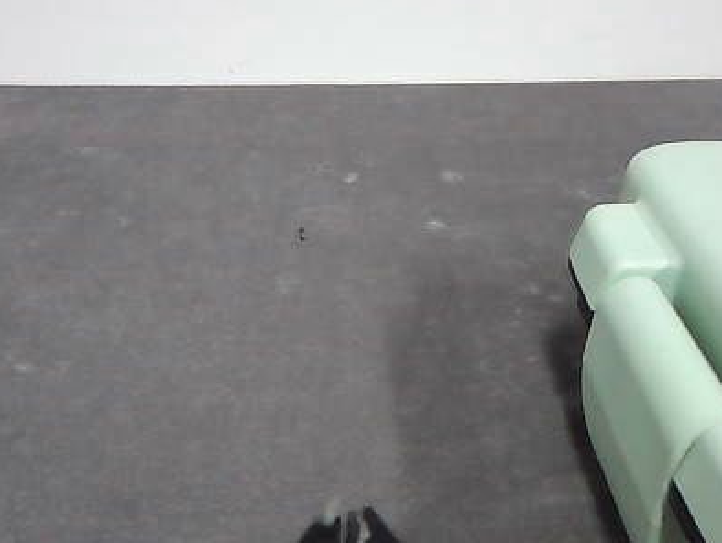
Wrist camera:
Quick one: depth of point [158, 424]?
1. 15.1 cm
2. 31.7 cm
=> 2. 31.7 cm
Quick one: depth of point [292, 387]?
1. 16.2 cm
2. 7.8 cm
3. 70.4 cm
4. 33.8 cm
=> 4. 33.8 cm
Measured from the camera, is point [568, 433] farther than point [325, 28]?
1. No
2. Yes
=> 1. No
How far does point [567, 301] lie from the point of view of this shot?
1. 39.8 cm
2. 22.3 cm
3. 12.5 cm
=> 1. 39.8 cm
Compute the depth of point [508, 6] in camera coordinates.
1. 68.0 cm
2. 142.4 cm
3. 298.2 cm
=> 1. 68.0 cm
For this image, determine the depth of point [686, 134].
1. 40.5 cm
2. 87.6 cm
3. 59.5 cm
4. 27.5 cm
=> 3. 59.5 cm
